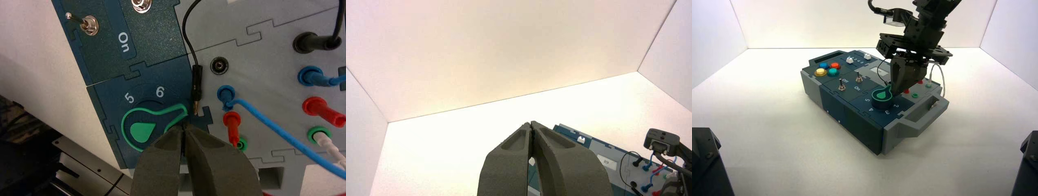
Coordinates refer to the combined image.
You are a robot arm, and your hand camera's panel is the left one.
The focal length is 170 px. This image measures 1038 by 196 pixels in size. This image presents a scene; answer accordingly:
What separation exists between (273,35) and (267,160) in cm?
9.8

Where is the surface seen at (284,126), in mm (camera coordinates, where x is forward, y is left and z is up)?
(132, -87, -23)

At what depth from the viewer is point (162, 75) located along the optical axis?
0.493 ft

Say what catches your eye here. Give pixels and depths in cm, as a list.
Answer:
- loose black plug [196,92]: 13.9 cm
- knob [149,128]: 14.3 cm

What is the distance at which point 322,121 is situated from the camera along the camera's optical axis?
124 mm

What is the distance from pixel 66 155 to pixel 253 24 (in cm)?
52.5

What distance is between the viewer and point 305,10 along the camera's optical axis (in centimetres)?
11.1

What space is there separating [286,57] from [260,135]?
62 mm

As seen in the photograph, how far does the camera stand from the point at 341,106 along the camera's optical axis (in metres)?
0.118

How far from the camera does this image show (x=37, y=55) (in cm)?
30.0

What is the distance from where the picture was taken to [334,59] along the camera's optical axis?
0.112 meters

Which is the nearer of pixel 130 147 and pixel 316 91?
pixel 316 91

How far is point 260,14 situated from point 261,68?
3.7 cm

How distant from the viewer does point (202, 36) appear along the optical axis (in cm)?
13.3

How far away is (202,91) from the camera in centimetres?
14.3

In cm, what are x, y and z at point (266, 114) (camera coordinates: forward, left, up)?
(13.4, -7.3, -1.4)

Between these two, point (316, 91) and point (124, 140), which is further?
point (124, 140)

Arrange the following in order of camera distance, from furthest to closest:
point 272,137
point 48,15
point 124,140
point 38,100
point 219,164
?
point 38,100 > point 48,15 > point 124,140 > point 272,137 > point 219,164
